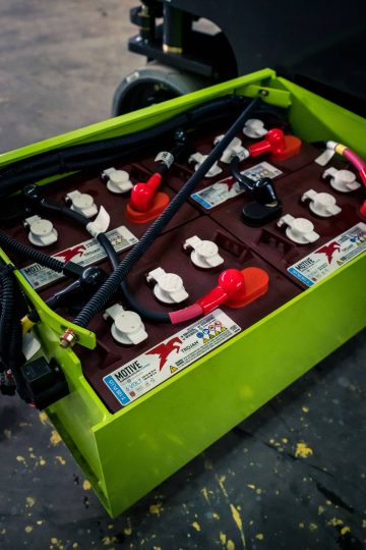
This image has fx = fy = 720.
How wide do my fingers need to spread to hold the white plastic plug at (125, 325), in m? 0.047 meters
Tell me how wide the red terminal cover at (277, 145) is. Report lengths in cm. 5.6 centimeters
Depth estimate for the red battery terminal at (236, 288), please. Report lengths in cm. 102.4 centimeters
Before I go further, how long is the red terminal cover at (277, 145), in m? 0.095 meters
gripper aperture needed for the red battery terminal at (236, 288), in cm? 5.8 centimeters
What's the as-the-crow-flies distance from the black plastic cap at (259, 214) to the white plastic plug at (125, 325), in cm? 32.3 centimeters
